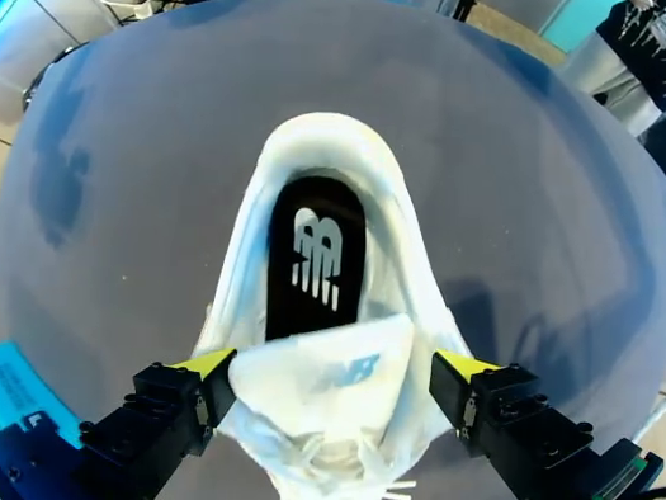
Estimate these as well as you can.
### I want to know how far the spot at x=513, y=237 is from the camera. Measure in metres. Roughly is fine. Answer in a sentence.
From the viewpoint of this photo, the spot at x=513, y=237 is 0.20 metres away.

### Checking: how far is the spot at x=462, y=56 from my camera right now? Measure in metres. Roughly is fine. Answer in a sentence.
The estimated depth of the spot at x=462, y=56 from the camera is 0.22 metres.

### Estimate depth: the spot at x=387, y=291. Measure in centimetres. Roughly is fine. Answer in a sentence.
The depth of the spot at x=387, y=291 is 12 centimetres.

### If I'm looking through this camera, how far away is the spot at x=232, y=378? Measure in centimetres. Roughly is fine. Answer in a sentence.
Along the camera's viewing axis, the spot at x=232, y=378 is 9 centimetres out.

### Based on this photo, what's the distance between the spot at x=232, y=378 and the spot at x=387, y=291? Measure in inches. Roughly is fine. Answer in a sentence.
From the spot at x=232, y=378 to the spot at x=387, y=291 it is 3 inches.

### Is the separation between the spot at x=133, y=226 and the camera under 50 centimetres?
yes

